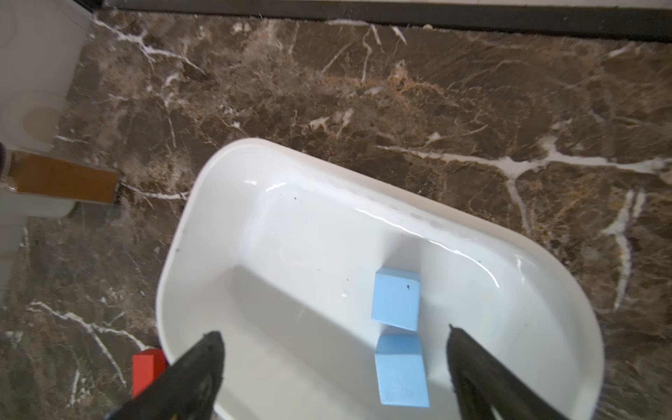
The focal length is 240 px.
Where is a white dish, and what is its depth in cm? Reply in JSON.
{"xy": [232, 181], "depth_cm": 18.9}
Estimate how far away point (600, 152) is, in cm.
15.5
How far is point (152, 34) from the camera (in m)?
0.32
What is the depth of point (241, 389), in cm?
16.3
